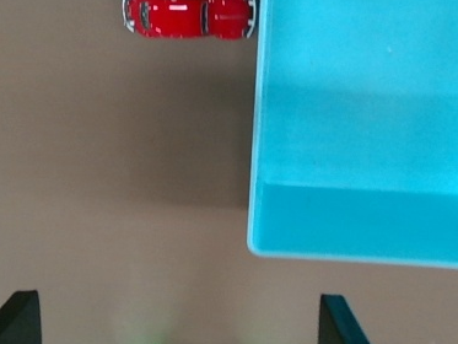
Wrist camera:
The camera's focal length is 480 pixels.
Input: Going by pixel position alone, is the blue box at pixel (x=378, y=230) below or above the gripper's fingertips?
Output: above
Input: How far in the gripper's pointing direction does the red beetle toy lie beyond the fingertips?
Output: 9.6 inches
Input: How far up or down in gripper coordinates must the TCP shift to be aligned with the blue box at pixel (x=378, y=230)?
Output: 2.5 inches down
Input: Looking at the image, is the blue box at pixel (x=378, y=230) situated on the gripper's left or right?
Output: right
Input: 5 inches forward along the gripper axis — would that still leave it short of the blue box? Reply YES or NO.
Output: YES
